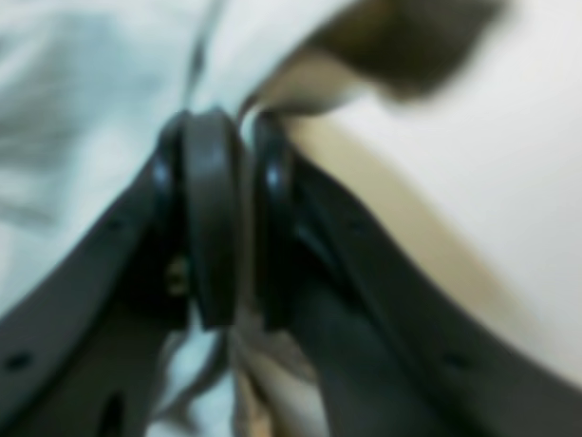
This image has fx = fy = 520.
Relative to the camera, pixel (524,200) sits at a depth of 0.293 m.
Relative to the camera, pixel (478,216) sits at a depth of 0.284 m.
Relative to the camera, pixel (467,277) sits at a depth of 0.285 m.
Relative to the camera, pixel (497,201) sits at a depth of 0.287 m.
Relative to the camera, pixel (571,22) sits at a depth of 0.294 m.
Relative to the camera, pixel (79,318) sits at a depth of 0.062 m.
